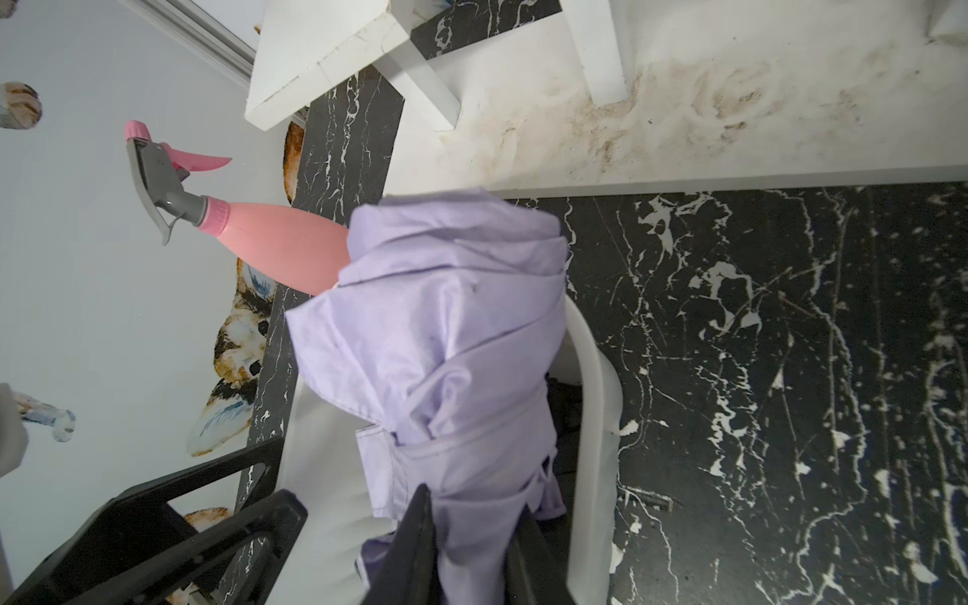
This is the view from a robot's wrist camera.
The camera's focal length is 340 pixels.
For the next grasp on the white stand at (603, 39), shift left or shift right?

right

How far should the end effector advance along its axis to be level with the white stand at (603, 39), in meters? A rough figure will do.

0.19

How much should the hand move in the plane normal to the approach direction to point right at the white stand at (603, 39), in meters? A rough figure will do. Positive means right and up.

(0.08, 0.13)

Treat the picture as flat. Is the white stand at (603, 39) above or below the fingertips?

above

